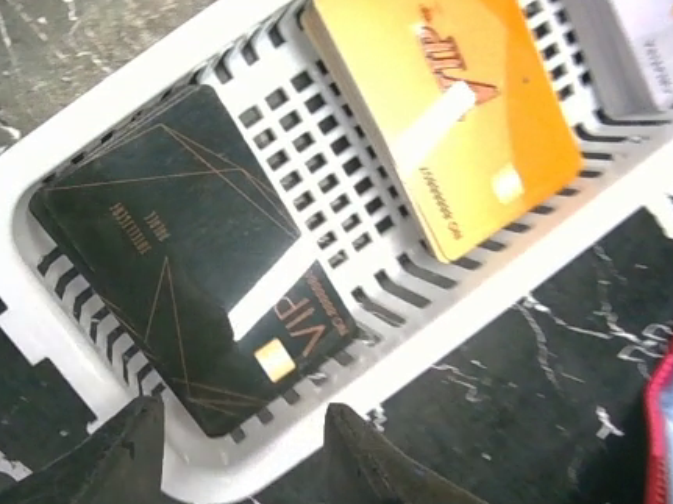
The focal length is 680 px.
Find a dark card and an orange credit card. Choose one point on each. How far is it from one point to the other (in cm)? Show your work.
Dark card: at (163, 214), depth ~ 18.2 cm
Orange credit card: at (416, 27), depth ~ 18.4 cm
Difference in the image plane ~ 8.6 cm
Depth difference = 18.4 - 18.2 = 0.2 cm
Distance = sqrt(difference in the image plane**2 + depth difference**2) = sqrt(8.6**2 + 0.2**2) = 8.6 cm
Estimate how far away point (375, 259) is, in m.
0.21
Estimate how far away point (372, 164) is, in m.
0.21
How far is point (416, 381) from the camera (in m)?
0.24
